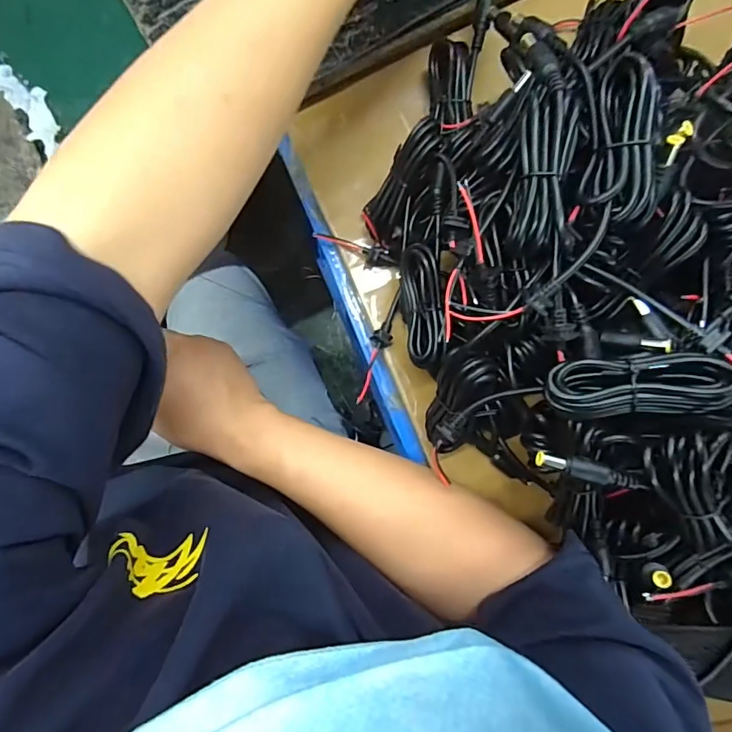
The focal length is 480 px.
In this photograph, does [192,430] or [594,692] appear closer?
[594,692]

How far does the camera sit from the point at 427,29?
14.44 inches

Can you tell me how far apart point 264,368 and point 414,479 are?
0.281 m

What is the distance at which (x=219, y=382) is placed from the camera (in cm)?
35.0

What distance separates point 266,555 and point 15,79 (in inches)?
16.10

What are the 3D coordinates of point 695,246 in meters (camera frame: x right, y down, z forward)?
(0.182, -0.066, 0.280)

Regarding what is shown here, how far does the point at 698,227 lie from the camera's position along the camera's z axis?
10.90 inches

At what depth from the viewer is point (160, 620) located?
18.5 centimetres

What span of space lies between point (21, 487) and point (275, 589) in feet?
0.385

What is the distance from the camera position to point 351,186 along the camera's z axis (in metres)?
0.382

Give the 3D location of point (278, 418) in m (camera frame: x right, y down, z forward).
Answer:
(-0.064, 0.038, 0.344)

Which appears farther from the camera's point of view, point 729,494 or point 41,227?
point 729,494

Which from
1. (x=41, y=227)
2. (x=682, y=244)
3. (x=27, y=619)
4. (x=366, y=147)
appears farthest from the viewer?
(x=366, y=147)

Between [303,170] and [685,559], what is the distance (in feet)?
1.212

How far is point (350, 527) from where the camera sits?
1.039ft

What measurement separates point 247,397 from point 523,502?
223 millimetres

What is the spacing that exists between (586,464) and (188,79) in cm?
26.9

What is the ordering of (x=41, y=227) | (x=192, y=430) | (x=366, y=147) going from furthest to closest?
(x=366, y=147), (x=192, y=430), (x=41, y=227)

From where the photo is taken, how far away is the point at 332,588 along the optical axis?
9.59 inches

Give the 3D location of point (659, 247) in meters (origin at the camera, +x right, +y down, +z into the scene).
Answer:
(0.165, -0.067, 0.283)

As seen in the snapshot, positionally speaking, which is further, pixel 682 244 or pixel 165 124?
pixel 682 244

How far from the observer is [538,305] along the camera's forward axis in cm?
26.1

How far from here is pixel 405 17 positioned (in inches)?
14.08
